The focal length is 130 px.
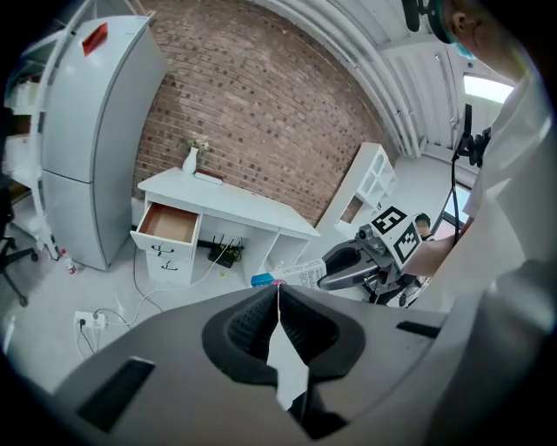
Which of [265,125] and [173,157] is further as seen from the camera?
[265,125]

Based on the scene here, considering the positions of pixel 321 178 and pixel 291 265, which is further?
pixel 321 178

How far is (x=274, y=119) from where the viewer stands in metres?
1.13

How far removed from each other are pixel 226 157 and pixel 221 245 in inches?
38.36

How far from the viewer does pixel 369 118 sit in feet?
5.13

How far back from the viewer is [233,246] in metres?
1.52

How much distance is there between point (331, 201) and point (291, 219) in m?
1.11

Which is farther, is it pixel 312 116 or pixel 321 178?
pixel 321 178

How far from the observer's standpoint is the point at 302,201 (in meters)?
1.80

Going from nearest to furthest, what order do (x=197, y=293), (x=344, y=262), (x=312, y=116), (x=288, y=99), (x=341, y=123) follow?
(x=344, y=262), (x=197, y=293), (x=288, y=99), (x=312, y=116), (x=341, y=123)

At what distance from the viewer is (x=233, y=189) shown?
118.5cm

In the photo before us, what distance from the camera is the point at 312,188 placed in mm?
1771

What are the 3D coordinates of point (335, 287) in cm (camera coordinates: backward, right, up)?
(-20.6, 9.5, -11.6)

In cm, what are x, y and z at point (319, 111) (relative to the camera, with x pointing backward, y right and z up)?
(-125.0, 45.8, 130.8)

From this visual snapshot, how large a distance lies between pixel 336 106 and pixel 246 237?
78.99 inches

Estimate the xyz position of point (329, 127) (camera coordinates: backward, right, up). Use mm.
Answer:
(-1405, 613, 1193)

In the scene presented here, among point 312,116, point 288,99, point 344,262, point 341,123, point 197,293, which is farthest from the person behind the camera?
point 341,123

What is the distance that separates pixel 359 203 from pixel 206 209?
2.65 metres

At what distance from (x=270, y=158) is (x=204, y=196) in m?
0.85

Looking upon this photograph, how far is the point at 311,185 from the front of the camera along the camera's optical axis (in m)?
1.74

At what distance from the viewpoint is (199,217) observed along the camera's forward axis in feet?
2.35

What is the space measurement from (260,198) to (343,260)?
1202 mm

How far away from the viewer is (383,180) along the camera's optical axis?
1926 mm
